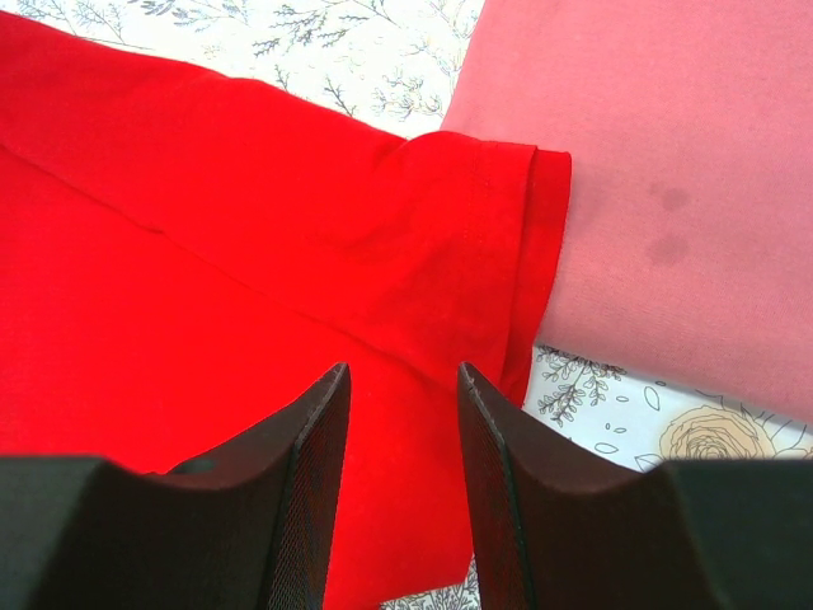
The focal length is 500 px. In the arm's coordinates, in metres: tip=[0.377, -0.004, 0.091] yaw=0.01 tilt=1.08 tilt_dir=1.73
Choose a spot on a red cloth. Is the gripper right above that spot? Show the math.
Red cloth: at (216, 238)
Where the gripper would land: (440, 383)
Gap right in the picture ≈ -0.122 m
Gap up in the picture ≈ 0.077 m
Picture right, in the arm's axes = (cos(yaw), sin(yaw)) = (cos(0.01), sin(0.01)) = (1.000, 0.010)
Picture up, in the arm's axes = (-sin(yaw), cos(yaw)) = (-0.010, 1.000)
Move = gap right × picture right + gap up × picture up = -0.122 × (1.000, 0.010) + 0.077 × (-0.010, 1.000) = (-0.123, 0.076) m
New position = tip + move = (0.377, -0.004) + (-0.123, 0.076) = (0.254, 0.072) m
Distance to move = √((-0.123)² + 0.076²) = 0.145 m
Lined up (within 0.02 m)? 0.145 ≥ 0.02, so no
